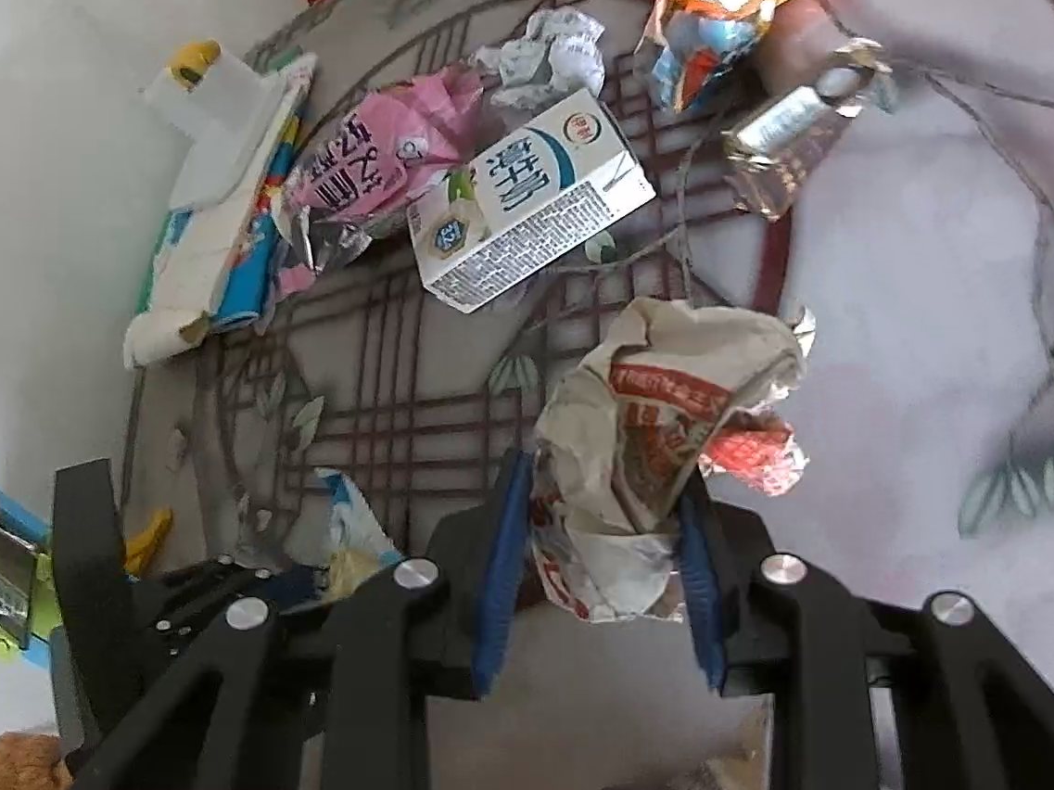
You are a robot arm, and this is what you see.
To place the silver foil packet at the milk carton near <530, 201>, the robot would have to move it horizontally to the left in the image.
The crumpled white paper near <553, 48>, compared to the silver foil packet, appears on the left side in the image.
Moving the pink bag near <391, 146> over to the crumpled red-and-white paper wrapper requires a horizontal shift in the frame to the right.
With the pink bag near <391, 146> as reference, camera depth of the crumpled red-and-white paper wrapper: closer.
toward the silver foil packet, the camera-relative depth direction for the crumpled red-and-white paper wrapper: farther
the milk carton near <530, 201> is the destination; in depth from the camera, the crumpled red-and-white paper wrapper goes farther
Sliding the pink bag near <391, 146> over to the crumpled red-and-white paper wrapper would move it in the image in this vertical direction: down.
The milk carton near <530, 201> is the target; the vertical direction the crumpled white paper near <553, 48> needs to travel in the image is down.
